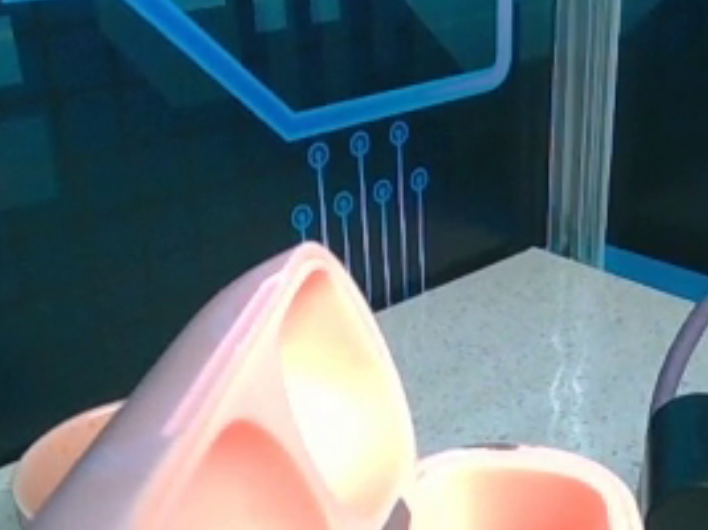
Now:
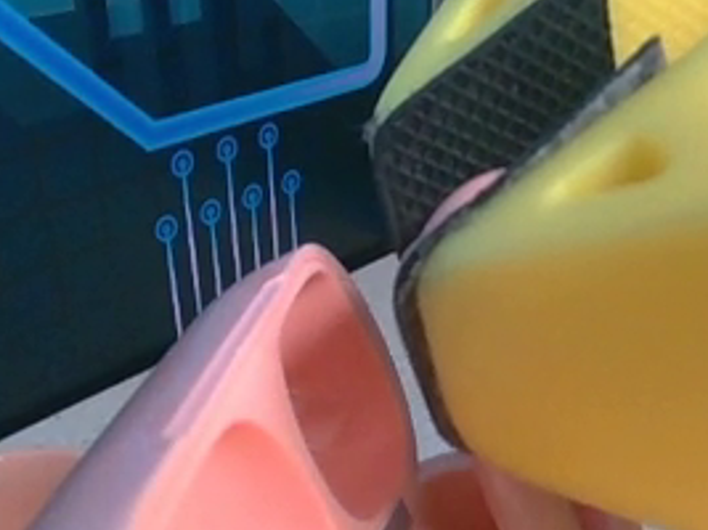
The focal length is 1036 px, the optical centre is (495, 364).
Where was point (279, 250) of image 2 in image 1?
[402, 244]
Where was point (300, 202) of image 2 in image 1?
[427, 200]
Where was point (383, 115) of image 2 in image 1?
moved
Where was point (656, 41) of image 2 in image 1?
out of view
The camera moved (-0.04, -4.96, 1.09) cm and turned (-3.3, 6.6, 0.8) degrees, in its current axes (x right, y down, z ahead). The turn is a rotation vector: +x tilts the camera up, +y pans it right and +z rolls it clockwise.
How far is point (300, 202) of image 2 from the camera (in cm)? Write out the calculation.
Match in image 1: (427, 200)
Lens distortion: small
Corrected for the turn = (427, 200) rotated by (3.3, -6.6, -0.8) degrees = (301, 137)
Parallax in y = 137 - 202 = -65 px
Pixels from centre = 137 - 364 = -227 px
Depth = (focal length × move down - pixels from centre × move ahead) / parallax = (1036 × (-4.96) - (-227) × 1.09) / (-65) = (-5138.56 - (-247.43)) / (-65) = -4891.13 / (-65) = 75.2 cm
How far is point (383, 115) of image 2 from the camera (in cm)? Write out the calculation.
Match in image 1: it moved, so can't triangulate
Depth ≈ 7.5 cm
